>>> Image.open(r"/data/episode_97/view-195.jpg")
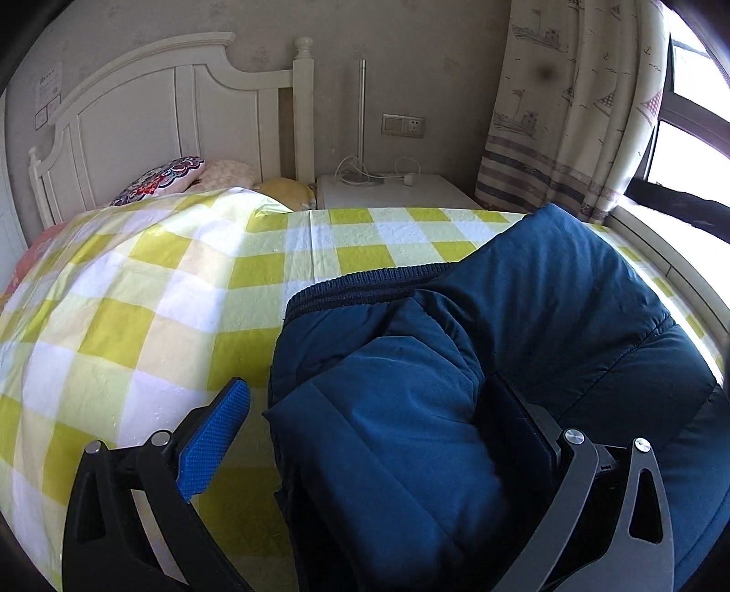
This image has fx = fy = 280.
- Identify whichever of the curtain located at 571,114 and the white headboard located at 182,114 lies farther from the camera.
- The white headboard
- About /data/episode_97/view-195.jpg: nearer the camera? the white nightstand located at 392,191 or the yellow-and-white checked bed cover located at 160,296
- The yellow-and-white checked bed cover
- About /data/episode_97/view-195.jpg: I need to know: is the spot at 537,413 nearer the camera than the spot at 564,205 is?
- Yep
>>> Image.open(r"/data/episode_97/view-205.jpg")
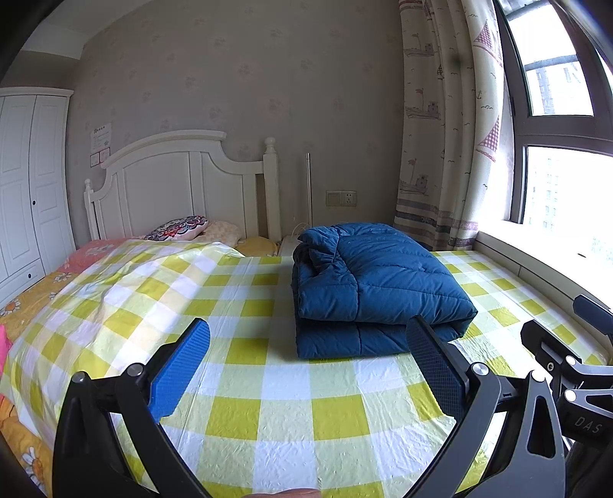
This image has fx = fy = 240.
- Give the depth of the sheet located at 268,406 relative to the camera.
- About 220 mm
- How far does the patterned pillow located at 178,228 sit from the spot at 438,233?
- About 1157 mm
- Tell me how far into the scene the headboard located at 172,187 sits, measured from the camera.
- About 1185 mm
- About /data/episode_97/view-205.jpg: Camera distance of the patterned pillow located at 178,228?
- About 988 mm
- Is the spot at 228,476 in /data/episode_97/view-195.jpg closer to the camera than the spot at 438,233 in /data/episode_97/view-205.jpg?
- Yep
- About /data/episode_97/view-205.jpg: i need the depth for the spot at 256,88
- About 1065 mm
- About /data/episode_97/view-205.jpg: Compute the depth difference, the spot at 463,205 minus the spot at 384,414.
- About 440 mm
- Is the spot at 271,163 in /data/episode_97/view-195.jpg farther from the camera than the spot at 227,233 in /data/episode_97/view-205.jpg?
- Nope
